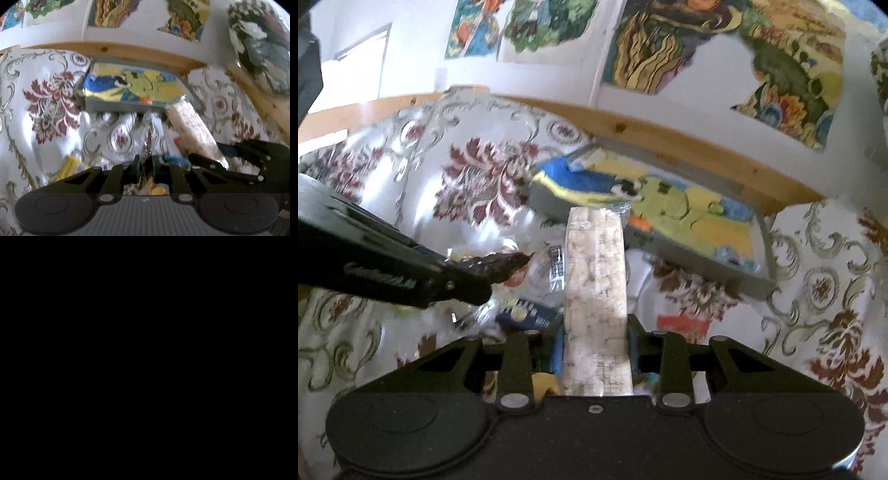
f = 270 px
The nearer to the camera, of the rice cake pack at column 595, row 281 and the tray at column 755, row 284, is the rice cake pack.
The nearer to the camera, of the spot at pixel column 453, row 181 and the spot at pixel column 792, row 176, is the spot at pixel column 453, row 181.
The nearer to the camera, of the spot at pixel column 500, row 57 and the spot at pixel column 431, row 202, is the spot at pixel column 431, row 202.
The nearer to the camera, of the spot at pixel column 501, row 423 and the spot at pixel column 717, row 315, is the spot at pixel column 501, row 423.
